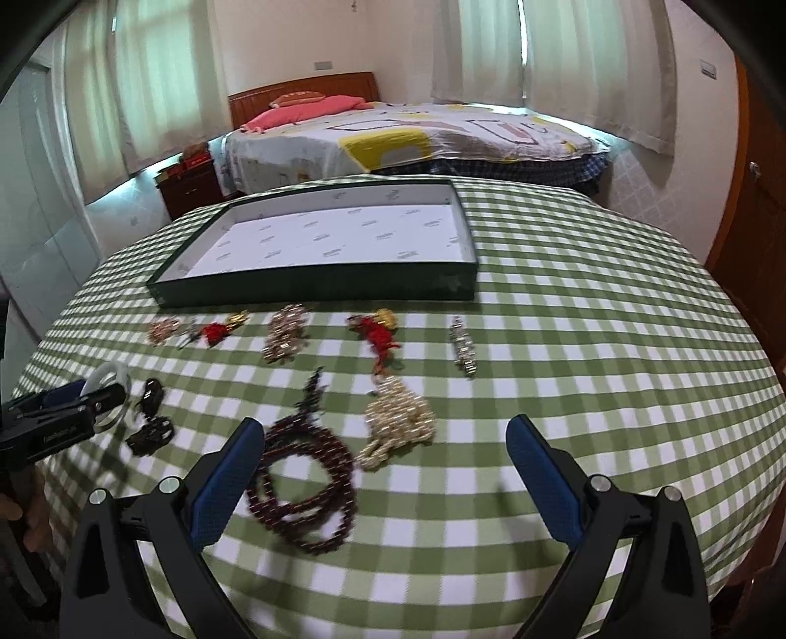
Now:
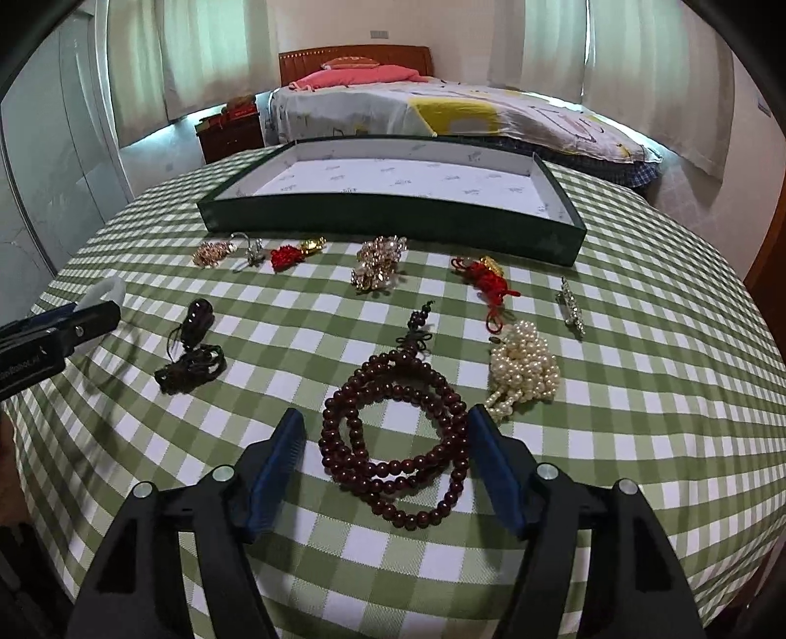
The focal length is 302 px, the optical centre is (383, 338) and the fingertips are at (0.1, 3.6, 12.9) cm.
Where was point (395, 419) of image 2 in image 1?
[293, 469]
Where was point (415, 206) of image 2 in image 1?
[319, 272]
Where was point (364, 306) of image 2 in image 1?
[273, 374]
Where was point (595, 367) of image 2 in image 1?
[485, 403]
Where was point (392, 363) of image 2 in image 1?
[290, 426]
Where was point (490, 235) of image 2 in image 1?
[389, 285]
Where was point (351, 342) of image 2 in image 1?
[262, 407]
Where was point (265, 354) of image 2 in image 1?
[201, 421]
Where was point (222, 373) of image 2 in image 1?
[173, 438]
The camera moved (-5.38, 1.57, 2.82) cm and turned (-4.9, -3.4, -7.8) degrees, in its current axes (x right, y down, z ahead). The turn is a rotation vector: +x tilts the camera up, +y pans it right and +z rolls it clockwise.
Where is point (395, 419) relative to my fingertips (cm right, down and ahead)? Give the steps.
Same point in image 1: (293, 469)
Lens distortion: too large to triangulate
Depth by eye: about 12.7 cm
Right of the camera = (x - centre x) * depth / focal length = (395 - 383) * 12.7 / 302 = 0.5 cm
Down from the camera = (y - centre y) * depth / focal length = (419 - 338) * 12.7 / 302 = 3.4 cm
From the fingertips = (right, down, depth) - fingertips = (0.5, 3.4, 12.7) - (0.1, 3.6, 12.9) = (0.4, -0.2, -0.2) cm
Is that point where the fingertips would close? yes
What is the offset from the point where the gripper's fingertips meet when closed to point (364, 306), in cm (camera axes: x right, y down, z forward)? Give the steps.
Same point in image 1: (273, 374)
Lens distortion: too large to triangulate
Depth by eye: about 17.2 cm
Right of the camera = (x - centre x) * depth / focal length = (364 - 383) * 17.2 / 302 = -1.1 cm
Down from the camera = (y - centre y) * depth / focal length = (306 - 338) * 17.2 / 302 = -1.8 cm
From the fingertips = (right, down, depth) - fingertips = (-1.1, -1.8, 17.2) - (0.1, 3.6, 12.9) = (-1.2, -5.4, 4.3) cm
Is that point where the fingertips would close? no
